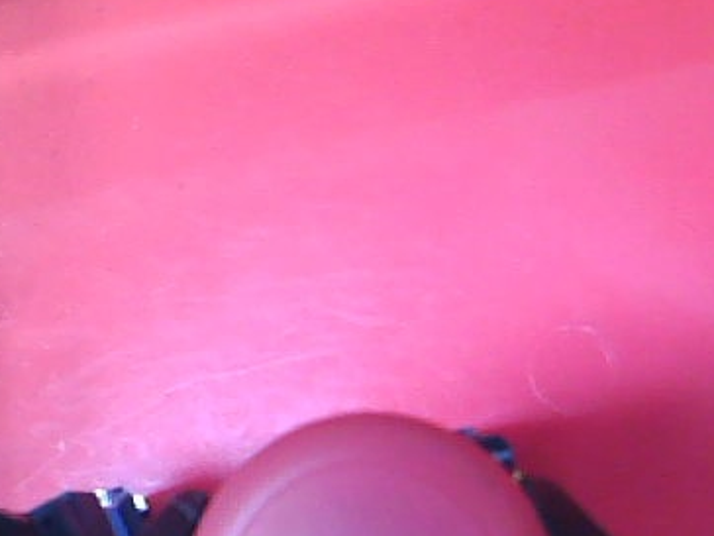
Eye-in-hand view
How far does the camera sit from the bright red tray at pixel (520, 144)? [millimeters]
188 mm
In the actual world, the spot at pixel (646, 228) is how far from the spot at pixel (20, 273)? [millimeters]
121 mm
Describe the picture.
A close view of a scuffed, pinkish-red surface, with a smooth rounded pink shape at the bottom edge and dark gripper parts on either side of it.
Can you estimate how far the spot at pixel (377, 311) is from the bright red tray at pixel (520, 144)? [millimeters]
43 mm
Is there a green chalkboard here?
No, there is no green chalkboard in view.
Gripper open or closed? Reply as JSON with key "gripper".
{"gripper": "open"}
